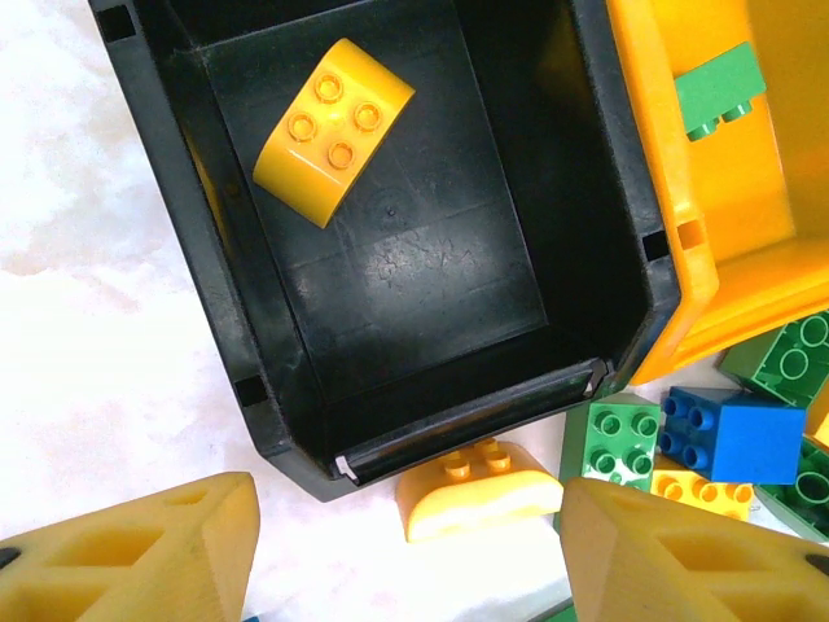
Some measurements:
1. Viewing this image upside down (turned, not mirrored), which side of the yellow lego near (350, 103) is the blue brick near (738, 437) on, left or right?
Left.
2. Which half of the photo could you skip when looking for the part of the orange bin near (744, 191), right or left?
Left.
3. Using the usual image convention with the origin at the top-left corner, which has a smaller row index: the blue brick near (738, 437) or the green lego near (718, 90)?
The green lego.
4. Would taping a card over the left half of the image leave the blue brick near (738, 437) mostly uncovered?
Yes.
